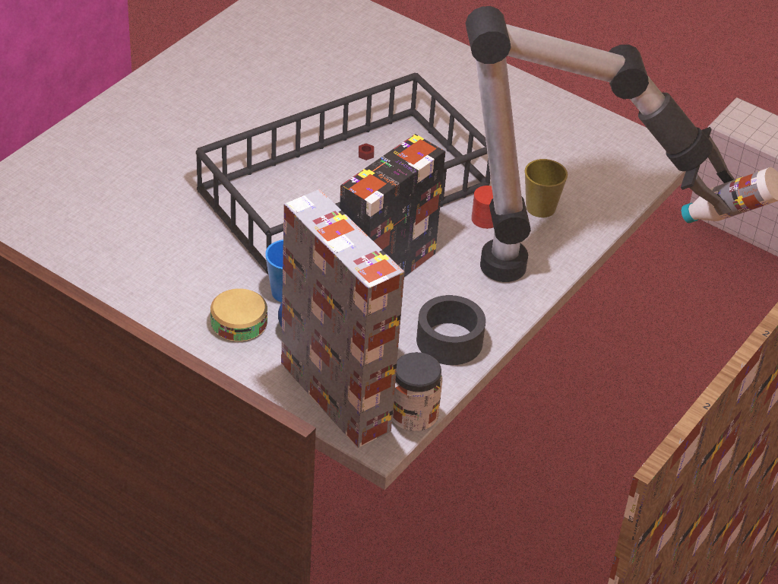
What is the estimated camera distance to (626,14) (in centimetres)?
447.9

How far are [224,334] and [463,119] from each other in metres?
0.578

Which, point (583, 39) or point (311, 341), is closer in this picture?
point (311, 341)

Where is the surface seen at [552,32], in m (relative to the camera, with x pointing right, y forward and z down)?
(0.420, 4.401, -0.665)

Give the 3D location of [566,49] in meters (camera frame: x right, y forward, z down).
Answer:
(0.253, 2.442, -0.346)

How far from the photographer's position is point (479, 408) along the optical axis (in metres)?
3.439

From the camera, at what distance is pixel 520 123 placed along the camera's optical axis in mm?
2975

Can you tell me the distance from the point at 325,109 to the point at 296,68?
0.245 metres

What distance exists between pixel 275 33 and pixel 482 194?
60.6cm

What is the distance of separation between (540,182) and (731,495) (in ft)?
2.019

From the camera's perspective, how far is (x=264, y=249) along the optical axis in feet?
8.874

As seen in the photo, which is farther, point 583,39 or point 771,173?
point 583,39

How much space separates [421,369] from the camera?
7.873 feet

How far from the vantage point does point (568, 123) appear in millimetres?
2983

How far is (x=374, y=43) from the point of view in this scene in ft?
10.242

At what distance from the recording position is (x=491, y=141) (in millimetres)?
2504

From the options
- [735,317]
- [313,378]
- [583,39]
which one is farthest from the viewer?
[583,39]
